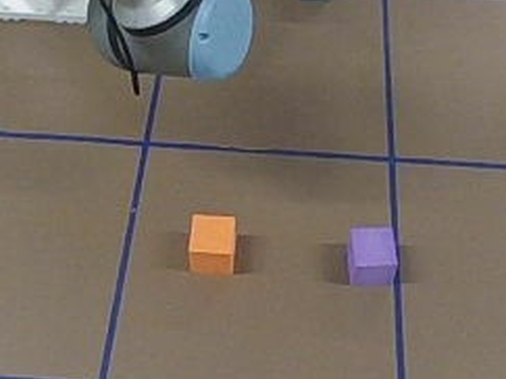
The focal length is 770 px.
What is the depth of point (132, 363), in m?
1.037
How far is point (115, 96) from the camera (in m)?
1.305
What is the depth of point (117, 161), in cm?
122.8
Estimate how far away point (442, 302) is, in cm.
108.8
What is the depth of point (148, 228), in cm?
115.6
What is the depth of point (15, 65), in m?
1.348
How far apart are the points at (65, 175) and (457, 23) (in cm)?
75.0
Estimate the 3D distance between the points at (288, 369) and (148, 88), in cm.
54.6
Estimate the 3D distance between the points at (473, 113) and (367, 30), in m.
0.251
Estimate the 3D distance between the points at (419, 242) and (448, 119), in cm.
24.6
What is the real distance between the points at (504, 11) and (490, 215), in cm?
45.7
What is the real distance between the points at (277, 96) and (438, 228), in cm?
34.9
